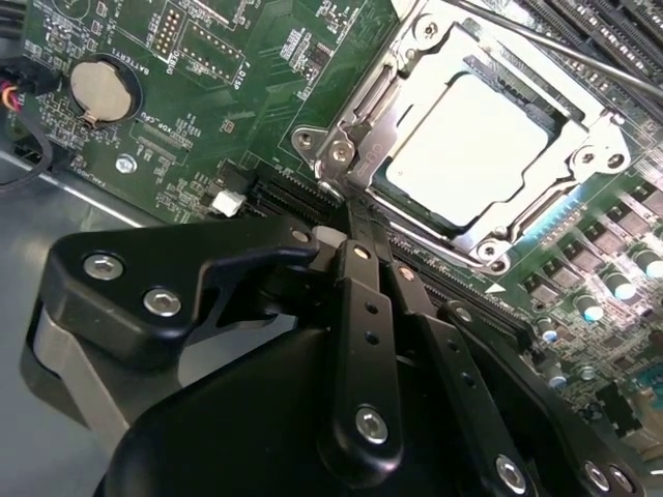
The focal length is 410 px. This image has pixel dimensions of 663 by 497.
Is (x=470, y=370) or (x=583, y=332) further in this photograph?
(x=583, y=332)

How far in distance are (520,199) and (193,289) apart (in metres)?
0.120

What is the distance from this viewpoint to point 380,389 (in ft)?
0.230

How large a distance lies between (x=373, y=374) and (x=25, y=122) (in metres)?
0.137

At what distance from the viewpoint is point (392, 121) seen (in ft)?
0.438

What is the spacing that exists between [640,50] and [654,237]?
7.4cm

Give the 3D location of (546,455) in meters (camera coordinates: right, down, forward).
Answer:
(0.045, 0.043, 0.084)

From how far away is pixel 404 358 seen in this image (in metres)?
0.094

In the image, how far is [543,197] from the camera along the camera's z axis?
148 millimetres

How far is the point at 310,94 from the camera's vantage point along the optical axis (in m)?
0.138

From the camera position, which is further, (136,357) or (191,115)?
(191,115)

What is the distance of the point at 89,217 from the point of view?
0.154m

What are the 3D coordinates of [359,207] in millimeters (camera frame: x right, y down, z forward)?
(11, -14, 150)

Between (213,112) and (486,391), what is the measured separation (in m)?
0.121

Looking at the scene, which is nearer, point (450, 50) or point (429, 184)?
point (450, 50)

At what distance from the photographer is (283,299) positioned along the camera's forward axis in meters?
0.107

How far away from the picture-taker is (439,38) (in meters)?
0.121
